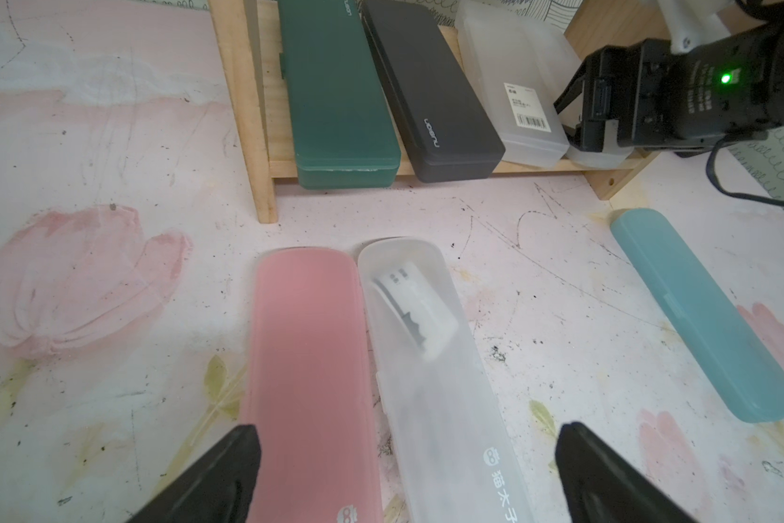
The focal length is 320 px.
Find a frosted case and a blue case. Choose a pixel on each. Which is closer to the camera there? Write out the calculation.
Frosted case: pixel (432, 402), depth ≈ 22.9 cm
Blue case: pixel (700, 314), depth ≈ 31.5 cm
Compare the depths: 22.9 < 31.5
Closer to the camera: frosted case
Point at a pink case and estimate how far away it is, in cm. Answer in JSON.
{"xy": [310, 358], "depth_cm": 21.0}
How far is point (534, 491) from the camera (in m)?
0.218
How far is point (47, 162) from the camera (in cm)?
24.6
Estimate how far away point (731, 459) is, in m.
0.265
